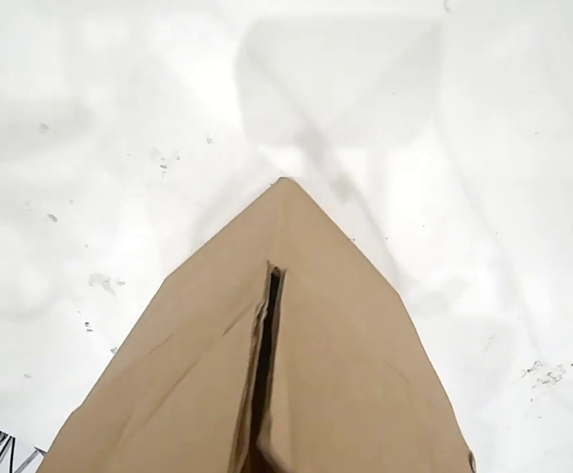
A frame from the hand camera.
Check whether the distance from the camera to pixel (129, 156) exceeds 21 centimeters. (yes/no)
no
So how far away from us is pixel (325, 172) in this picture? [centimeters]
approx. 13.8 centimeters
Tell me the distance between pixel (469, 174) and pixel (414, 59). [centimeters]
approx. 4.9 centimeters
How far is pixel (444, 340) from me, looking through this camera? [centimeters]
approx. 16.8 centimeters
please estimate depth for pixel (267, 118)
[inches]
approx. 5.1 inches
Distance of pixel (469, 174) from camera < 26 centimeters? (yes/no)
yes
